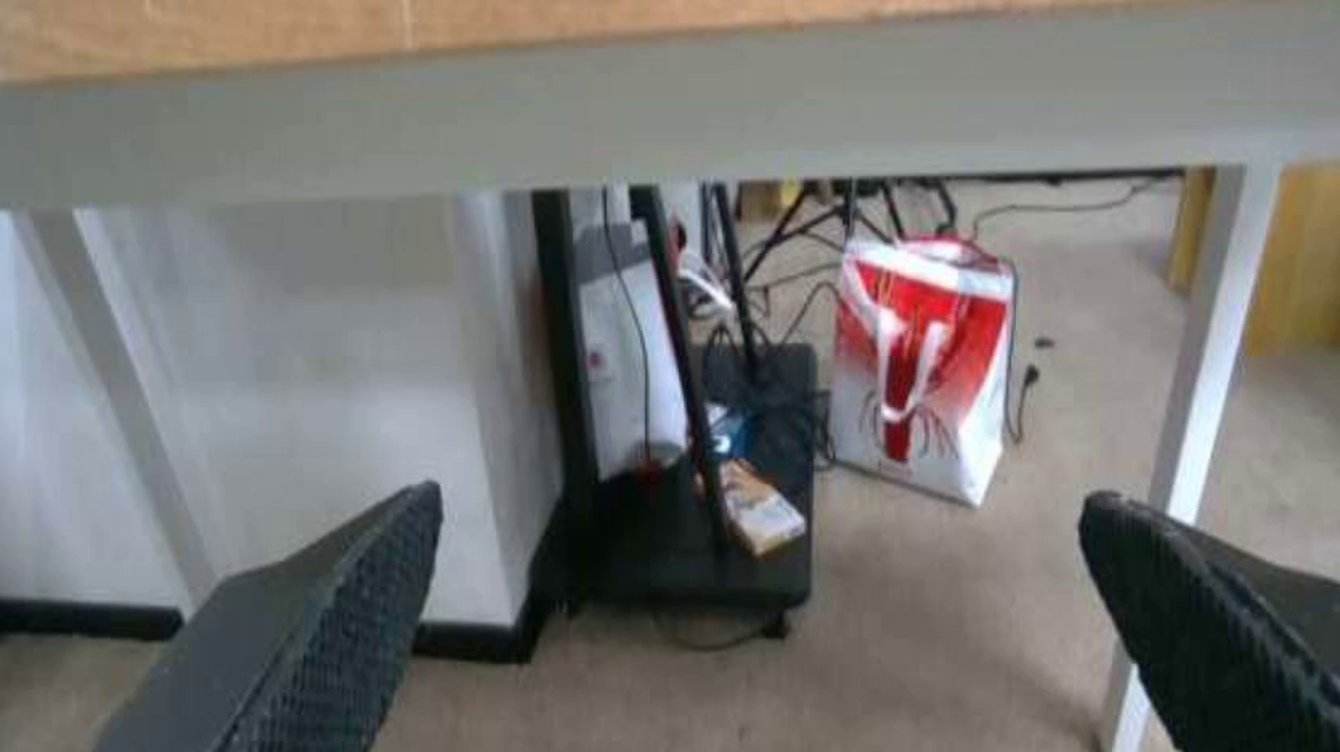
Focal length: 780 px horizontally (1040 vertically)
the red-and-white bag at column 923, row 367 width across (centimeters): 29.7
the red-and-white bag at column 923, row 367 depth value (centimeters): 126.0
